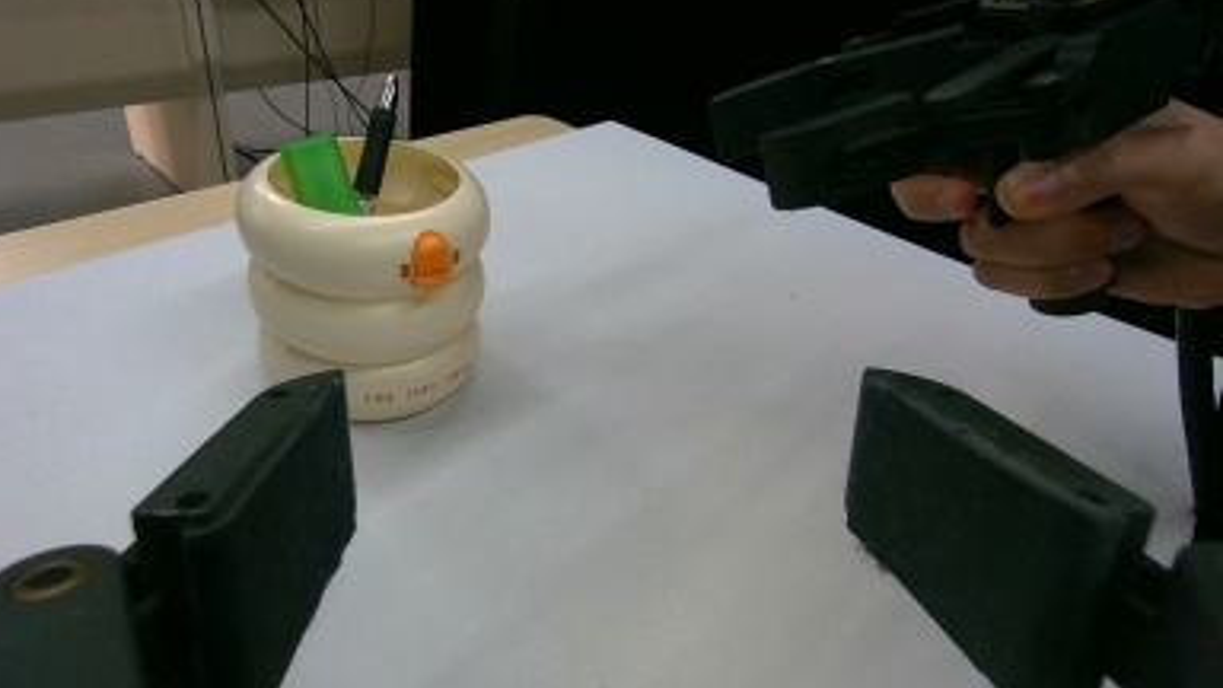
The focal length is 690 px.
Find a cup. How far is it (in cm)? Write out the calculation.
Pixel: (367, 281)
Opposite edges: (251, 295), (482, 271)
Size in pixels = √((482 − 251)² + (295 − 271)²) = 232 px
Real size ≈ 9.5 cm
Distance from the camera = focal length × real size / size in pixels = 690 × 9.5 / 232 = 28.3 cm
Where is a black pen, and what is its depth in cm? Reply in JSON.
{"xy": [377, 135], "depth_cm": 29.5}
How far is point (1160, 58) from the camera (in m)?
0.184
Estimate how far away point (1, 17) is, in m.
1.295
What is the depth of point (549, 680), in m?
0.224
